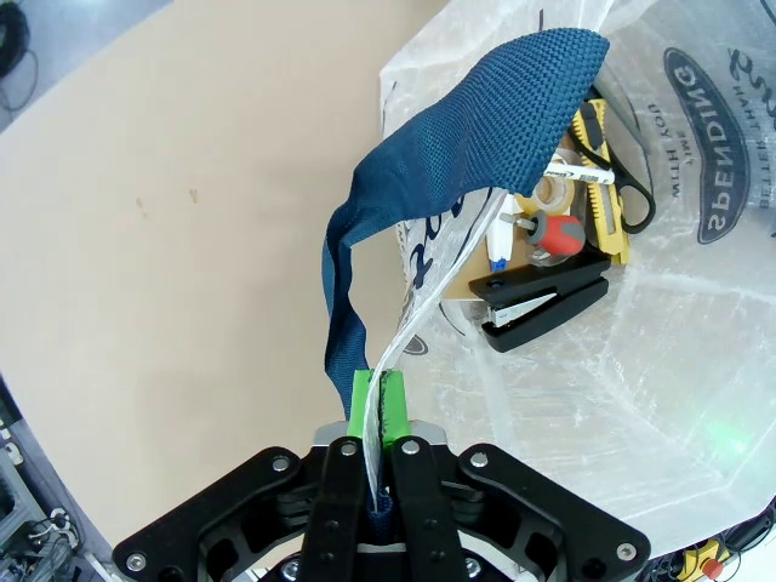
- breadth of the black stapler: 5.0 centimetres.
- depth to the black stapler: 32.5 centimetres.
